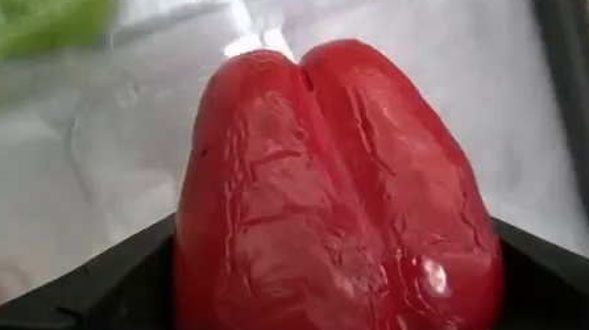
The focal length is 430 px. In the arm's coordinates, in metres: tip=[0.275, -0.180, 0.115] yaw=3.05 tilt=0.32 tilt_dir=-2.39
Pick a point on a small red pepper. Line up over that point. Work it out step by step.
Small red pepper: pixel (336, 214)
Going straight down, the gripper lands at: (326, 231)
Error right in the picture ≈ -0.008 m, ignoring height (the point only appears right of the landing spot because of the viewpoint)
Error up in the picture ≈ 0.012 m
Picture right, in the arm's axes = (cos(yaw), sin(yaw)) = (cos(3.05), sin(3.05)) = (-0.996, 0.091)
Picture up, in the arm's axes = (-sin(yaw), cos(yaw)) = (-0.091, -0.996)
Move = error right × picture right + error up × picture up = -0.008 × (-0.996, 0.091) + 0.012 × (-0.091, -0.996) = (0.007, -0.013) m
New position = tip + move = (0.275, -0.180) + (0.007, -0.013) = (0.282, -0.193) m
Distance to move = √(0.007² + (-0.013)²) = 0.015 m
Lined up already (within 0.02 m)? 0.015 < 0.02, so yes
